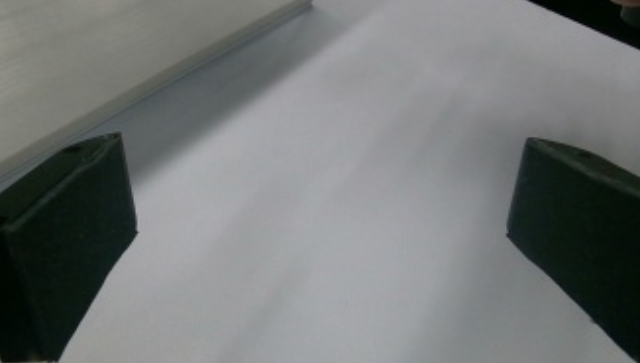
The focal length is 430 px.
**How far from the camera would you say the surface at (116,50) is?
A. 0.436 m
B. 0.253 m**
B.

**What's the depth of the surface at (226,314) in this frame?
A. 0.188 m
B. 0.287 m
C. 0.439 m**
A.

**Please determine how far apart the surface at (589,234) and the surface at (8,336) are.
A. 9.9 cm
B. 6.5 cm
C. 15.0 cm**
A.

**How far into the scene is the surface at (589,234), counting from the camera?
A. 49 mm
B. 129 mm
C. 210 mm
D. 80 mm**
D.

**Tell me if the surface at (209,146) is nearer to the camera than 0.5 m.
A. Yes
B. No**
A.

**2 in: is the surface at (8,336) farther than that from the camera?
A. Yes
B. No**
A.

